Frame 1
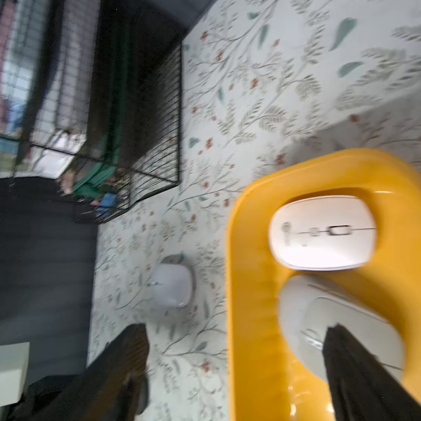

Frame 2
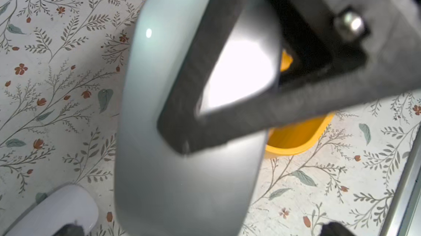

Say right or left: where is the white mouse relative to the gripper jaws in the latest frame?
left
